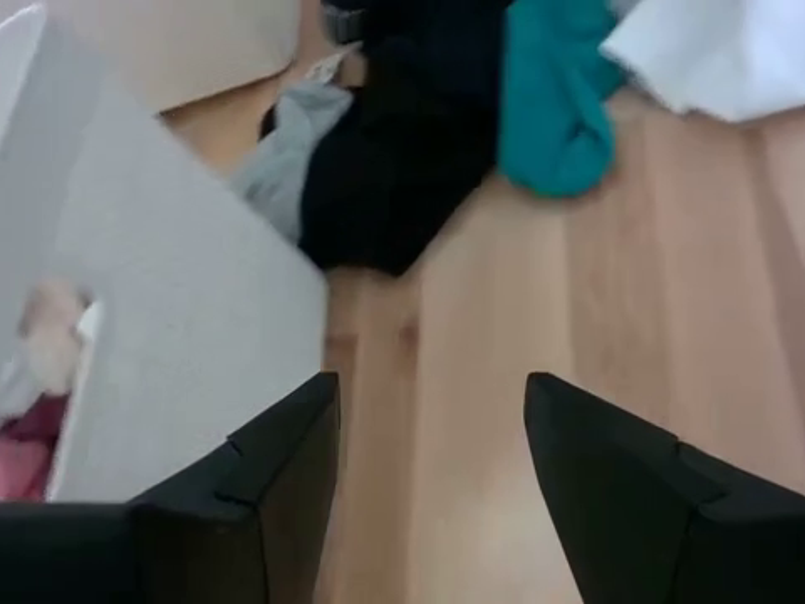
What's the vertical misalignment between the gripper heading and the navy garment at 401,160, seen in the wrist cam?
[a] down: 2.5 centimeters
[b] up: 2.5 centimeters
b
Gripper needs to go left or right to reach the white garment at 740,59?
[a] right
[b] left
a
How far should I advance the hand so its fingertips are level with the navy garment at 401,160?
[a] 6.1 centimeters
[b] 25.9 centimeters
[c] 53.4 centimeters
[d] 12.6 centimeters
b
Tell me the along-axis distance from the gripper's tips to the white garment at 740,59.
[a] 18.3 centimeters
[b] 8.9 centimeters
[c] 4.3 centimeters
a
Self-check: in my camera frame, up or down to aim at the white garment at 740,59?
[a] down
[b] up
b
